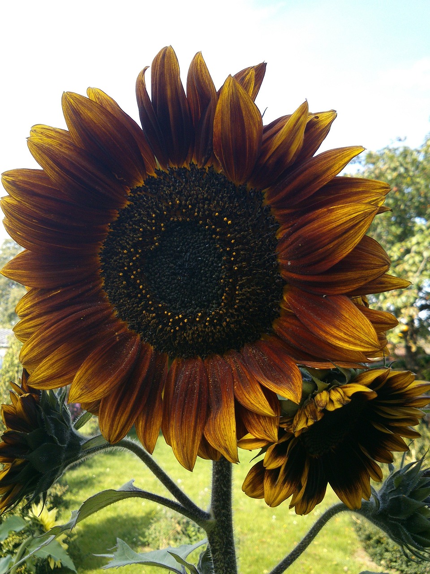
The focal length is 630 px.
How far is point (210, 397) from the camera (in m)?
0.27
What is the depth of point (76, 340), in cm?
28.6
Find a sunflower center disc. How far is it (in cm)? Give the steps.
Position in the image: (192, 264)
Endpoints: (158, 172), (227, 350)
Size in the image = √((227 - 158)² + (350 - 172)²) = 191 px
True size ≈ 8.4 cm
Depth = focal length × true size / size in the image = 630 × 8.4 / 191 = 27.7 cm
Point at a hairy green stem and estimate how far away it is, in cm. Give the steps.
Position in the image: (166, 481)
Endpoints: (124, 438), (206, 522)
Size in the image = √((206 - 124)² + (522 - 438)²) = 117 px
True size ≈ 5.8 cm
Depth = focal length × true size / size in the image = 630 × 5.8 / 117 = 31.2 cm
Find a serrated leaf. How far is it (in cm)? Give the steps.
Position in the image: (96, 506)
Endpoints: (49, 532), (136, 486)
Size in the image = √((136 - 49)² + (532 - 486)²) = 98 px
True size ≈ 4.6 cm
Depth = focal length × true size / size in the image = 630 × 4.6 / 98 = 29.6 cm
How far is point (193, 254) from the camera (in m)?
0.28
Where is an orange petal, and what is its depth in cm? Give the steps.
Position in the image: (171, 106)
Endpoints: (162, 49), (180, 165)
Size in the image = √((180 - 162)² + (165 - 49)²) = 117 px
True size ≈ 5.0 cm
Depth = focal length × true size / size in the image = 630 × 5.0 / 117 = 26.9 cm
